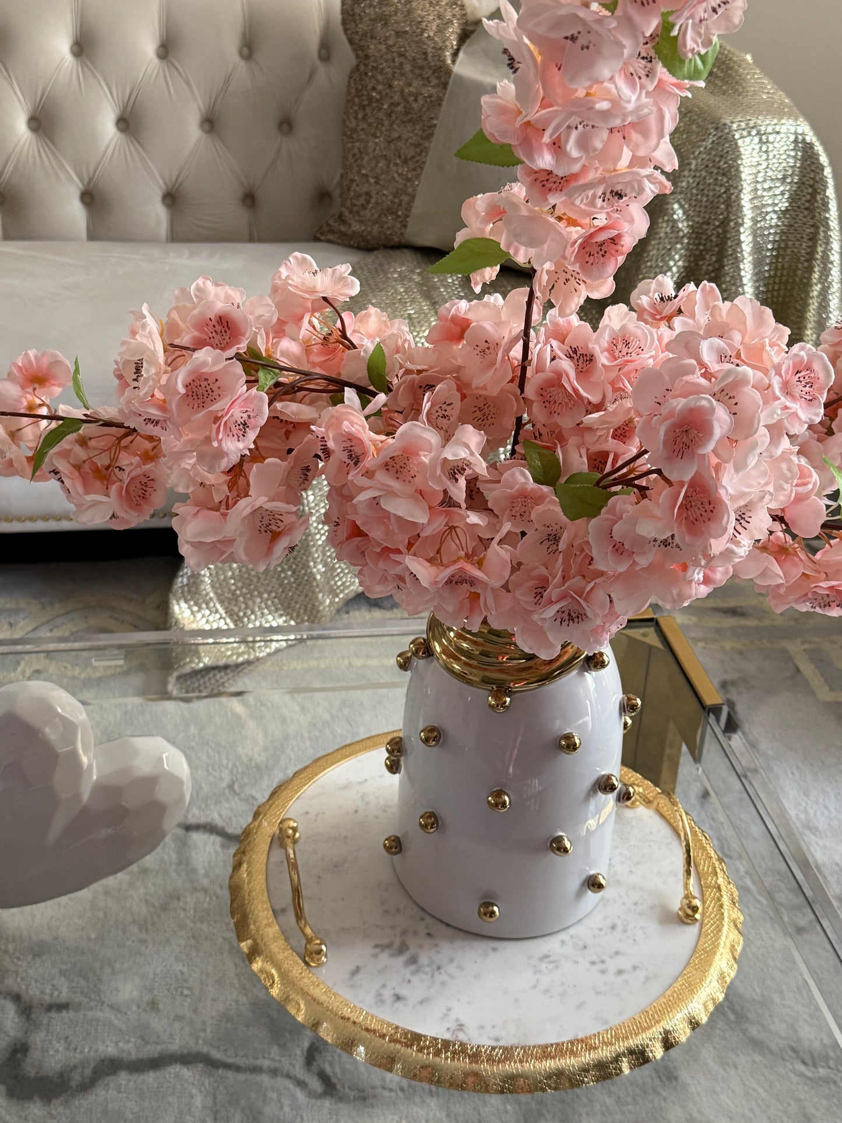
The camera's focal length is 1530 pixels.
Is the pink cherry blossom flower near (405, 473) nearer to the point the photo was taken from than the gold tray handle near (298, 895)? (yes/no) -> Yes
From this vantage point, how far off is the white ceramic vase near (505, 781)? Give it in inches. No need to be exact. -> Approx. 39 in
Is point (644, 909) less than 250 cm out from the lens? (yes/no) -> Yes
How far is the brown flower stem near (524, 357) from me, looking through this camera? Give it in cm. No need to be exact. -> Approx. 88 cm
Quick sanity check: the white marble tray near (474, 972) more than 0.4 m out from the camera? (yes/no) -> Yes
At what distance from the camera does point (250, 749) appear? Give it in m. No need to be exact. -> Approx. 1.31 m
